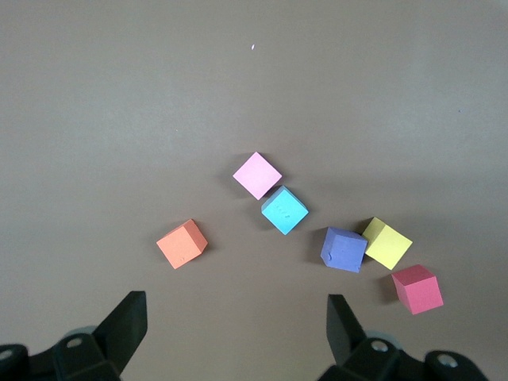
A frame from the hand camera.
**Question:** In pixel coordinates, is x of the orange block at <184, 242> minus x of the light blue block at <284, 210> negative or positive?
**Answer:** Negative.

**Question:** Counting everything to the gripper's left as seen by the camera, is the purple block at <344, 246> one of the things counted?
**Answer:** No.

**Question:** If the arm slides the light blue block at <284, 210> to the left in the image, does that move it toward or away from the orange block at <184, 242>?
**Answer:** Toward.

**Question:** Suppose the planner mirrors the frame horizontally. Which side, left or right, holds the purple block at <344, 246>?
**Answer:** Left.

